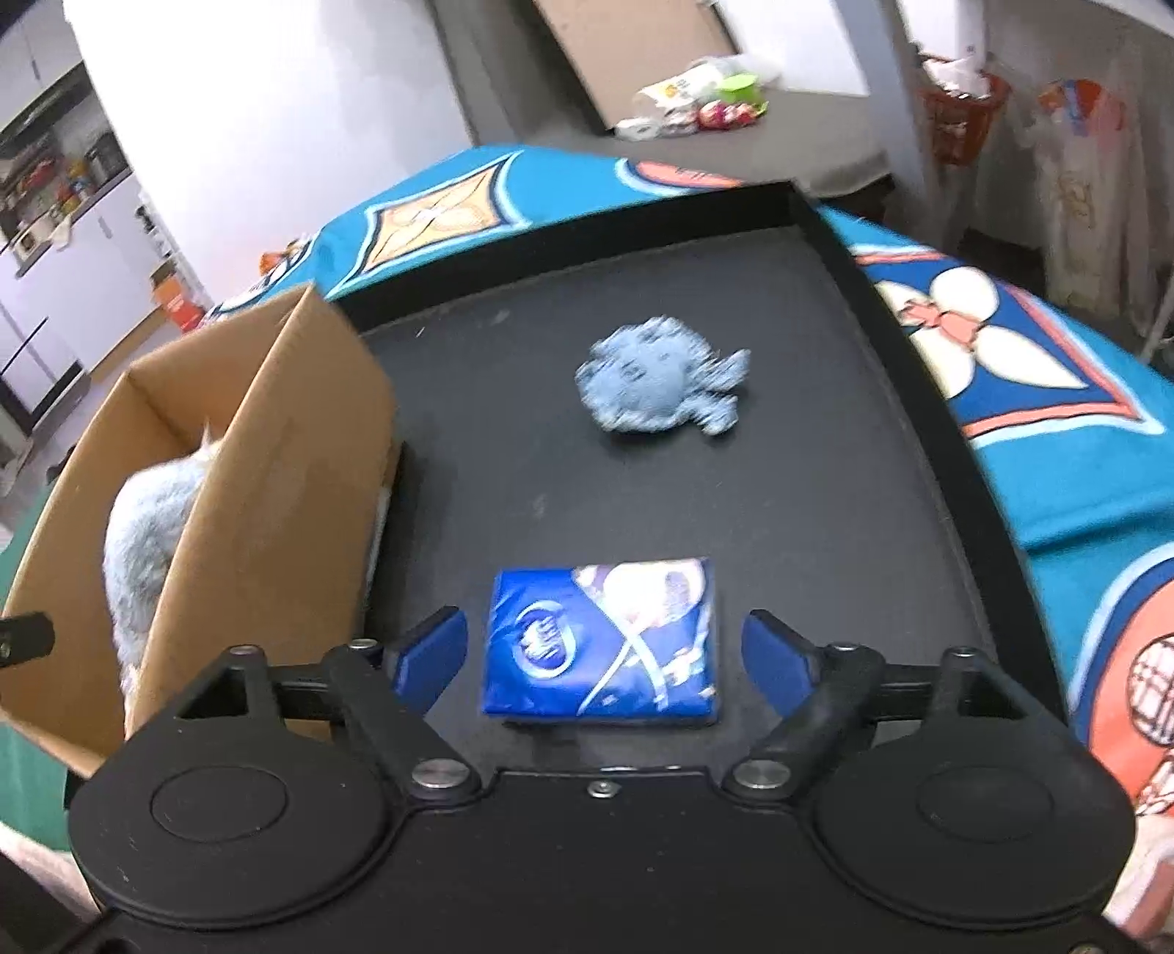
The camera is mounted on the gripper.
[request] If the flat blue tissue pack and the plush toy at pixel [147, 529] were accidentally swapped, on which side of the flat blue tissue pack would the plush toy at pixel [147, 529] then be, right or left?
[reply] Right.
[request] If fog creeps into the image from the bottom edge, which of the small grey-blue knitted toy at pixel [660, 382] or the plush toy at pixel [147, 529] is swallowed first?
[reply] The plush toy.
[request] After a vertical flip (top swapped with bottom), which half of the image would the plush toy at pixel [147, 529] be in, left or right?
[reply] Left.
